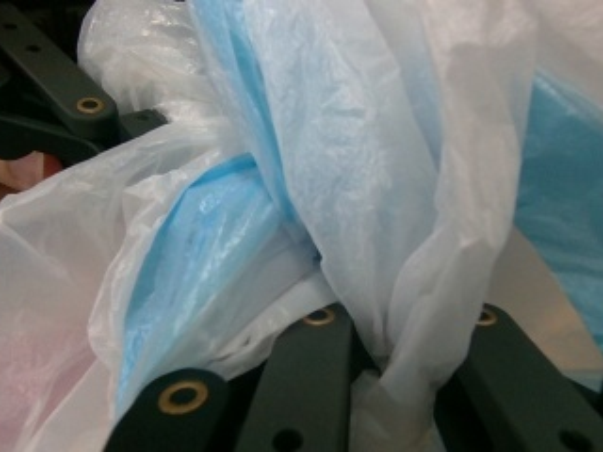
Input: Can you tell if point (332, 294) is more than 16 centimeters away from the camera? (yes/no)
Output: No
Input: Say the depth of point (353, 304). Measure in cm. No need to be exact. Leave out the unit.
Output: 7
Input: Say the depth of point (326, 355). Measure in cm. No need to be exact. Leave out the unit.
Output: 6
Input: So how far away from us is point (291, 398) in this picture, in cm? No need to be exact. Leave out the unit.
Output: 6
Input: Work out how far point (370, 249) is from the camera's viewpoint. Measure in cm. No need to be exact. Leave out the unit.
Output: 7
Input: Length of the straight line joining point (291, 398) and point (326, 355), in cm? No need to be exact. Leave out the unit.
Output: 1
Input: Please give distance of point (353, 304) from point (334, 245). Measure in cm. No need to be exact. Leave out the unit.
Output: 1
